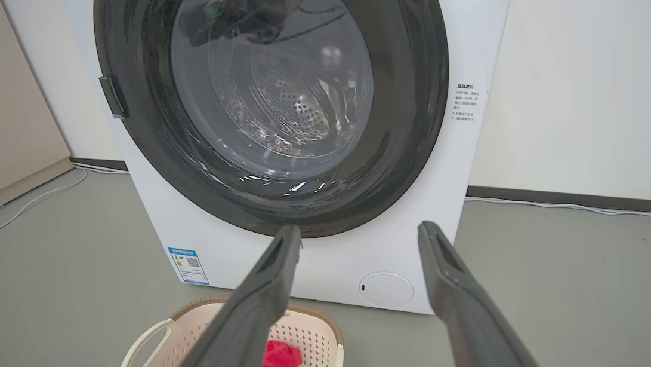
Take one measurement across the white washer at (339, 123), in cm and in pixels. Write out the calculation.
True span ≈ 55.6 cm
Endpoints: (100, 93), (477, 141)
Apparent span = √((477 - 100)² + (141 - 93)²) = 380 px
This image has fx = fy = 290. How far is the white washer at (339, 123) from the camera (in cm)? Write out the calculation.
Depth = focal length × true span / apparent span = 290 × 55.6 / 380 = 42.4 cm
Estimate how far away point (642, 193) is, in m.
0.879
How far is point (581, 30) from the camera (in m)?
0.681
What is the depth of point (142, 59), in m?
0.405
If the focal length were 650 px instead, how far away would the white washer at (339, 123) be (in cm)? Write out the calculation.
Depth = focal length × true span / apparent span = 650 × 55.6 / 380 = 95.1 cm
